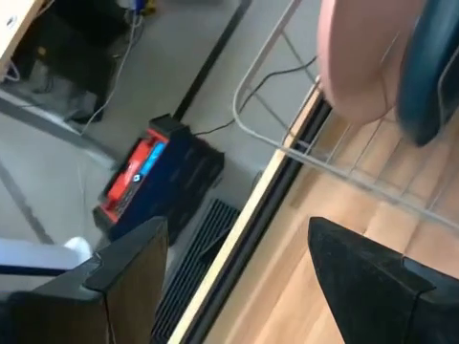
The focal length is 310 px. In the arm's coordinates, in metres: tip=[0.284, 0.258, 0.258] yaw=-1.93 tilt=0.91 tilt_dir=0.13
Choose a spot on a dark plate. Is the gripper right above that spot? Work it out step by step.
Dark plate: at (449, 15)
Where the gripper would land: (355, 284)
Error right in the picture ≈ 0.108 m
Error up in the picture ≈ 0.151 m
Picture right, in the arm's axes = (cos(yaw), sin(yaw)) = (cos(-1.93), sin(-1.93)) = (-0.352, -0.936)
Picture up, in the arm's axes = (-sin(yaw), cos(yaw)) = (0.936, -0.352)
Move = error right × picture right + error up × picture up = 0.108 × (-0.352, -0.936) + 0.151 × (0.936, -0.352) = (0.103, -0.154) m
New position = tip + move = (0.284, 0.258) + (0.103, -0.154) = (0.387, 0.104) m
Distance to move = √(0.103² + (-0.154)²) = 0.185 m
Lined up (within 0.02 m)? 0.185 ≥ 0.02, so no
